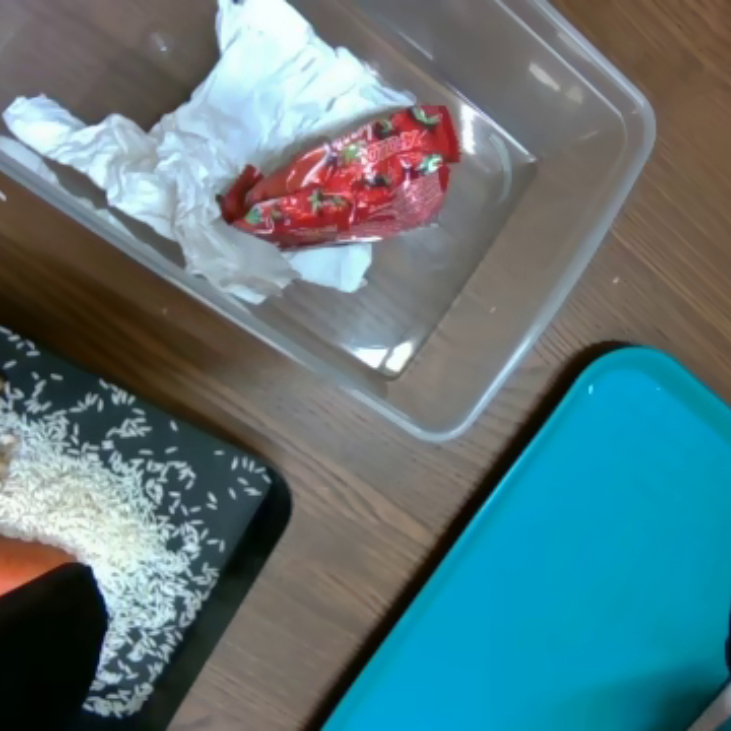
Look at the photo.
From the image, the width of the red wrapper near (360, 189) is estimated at 1.9 inches.
